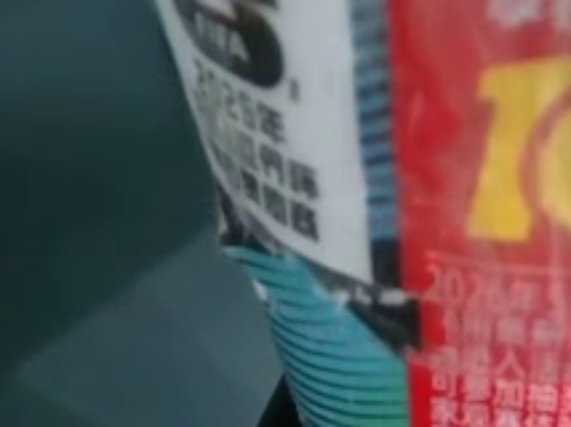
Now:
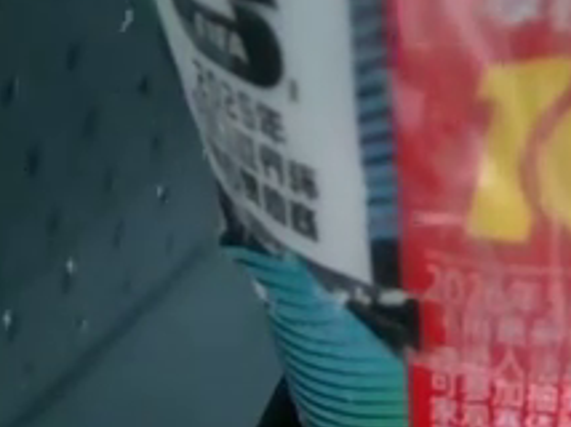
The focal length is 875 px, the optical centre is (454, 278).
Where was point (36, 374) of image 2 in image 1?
out of view
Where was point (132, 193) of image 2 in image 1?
out of view
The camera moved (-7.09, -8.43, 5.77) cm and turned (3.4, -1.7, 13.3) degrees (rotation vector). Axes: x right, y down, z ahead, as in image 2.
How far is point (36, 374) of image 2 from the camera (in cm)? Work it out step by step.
Same point in image 1: out of view, so can't triangulate
Estimated depth ≈ 29.5 cm
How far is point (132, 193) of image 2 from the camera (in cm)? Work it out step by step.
Same point in image 1: out of view, so can't triangulate
Estimated depth ≈ 30.9 cm
